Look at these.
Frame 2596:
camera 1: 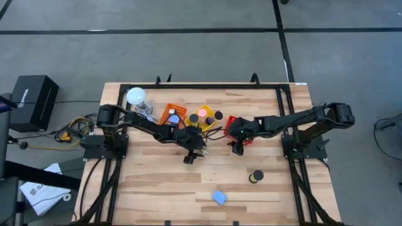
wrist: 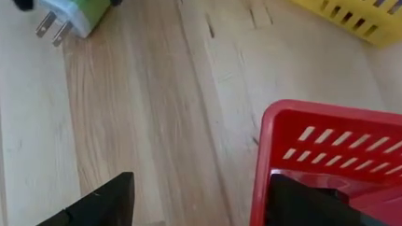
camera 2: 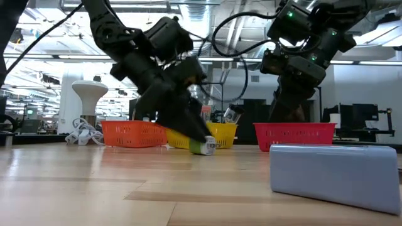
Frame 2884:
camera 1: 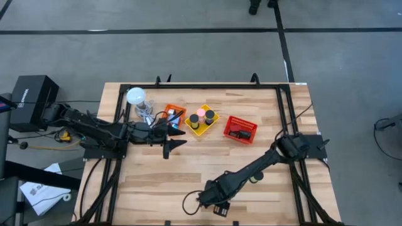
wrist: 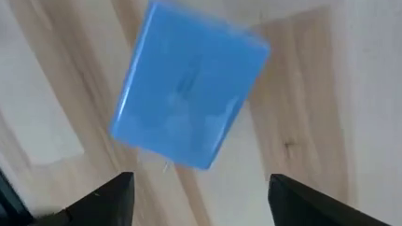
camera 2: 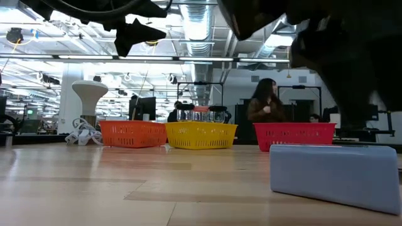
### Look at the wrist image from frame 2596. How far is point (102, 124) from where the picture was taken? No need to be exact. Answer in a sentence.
I'd say 0.17 metres.

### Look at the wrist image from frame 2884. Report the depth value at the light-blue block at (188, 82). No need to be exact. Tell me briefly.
0.11 metres.

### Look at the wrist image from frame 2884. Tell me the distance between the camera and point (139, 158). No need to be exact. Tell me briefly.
Approximately 0.15 metres.

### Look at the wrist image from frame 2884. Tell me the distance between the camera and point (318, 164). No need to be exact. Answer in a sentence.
The depth is 0.15 metres.

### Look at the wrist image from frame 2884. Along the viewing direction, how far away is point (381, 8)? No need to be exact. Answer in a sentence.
That's 0.12 metres.

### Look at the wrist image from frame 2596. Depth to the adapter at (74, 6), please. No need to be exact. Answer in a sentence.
It's 0.17 metres away.

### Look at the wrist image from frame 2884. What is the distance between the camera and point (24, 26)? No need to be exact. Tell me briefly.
Around 0.13 metres.

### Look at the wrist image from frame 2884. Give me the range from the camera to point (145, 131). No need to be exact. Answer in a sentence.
The depth is 0.11 metres.

